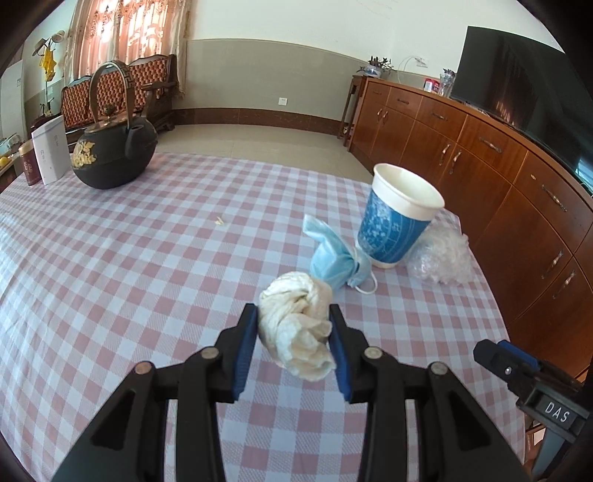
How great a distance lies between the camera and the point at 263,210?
0.254 meters

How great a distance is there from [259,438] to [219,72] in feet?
8.477

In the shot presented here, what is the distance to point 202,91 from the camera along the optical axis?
1788mm

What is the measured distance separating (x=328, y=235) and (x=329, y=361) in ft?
0.306

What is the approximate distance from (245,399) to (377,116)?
6.171ft

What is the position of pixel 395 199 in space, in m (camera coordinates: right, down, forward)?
(0.082, -0.042, 0.160)

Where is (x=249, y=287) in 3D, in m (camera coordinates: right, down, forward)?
(-0.032, 0.028, 0.176)

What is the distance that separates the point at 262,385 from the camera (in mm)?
124

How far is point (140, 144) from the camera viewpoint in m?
0.229

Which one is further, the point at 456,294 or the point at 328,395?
the point at 456,294

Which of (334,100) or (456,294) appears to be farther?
(334,100)

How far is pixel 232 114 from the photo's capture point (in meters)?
2.038

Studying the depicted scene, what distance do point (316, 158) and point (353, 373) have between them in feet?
5.858

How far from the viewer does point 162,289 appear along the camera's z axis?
0.525 feet

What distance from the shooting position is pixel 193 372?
2.45 inches

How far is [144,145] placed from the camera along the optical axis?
0.784 feet

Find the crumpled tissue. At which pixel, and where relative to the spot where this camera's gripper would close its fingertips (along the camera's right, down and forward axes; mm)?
[297,326], offset (3, -5, -44)

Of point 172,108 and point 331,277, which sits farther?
point 172,108
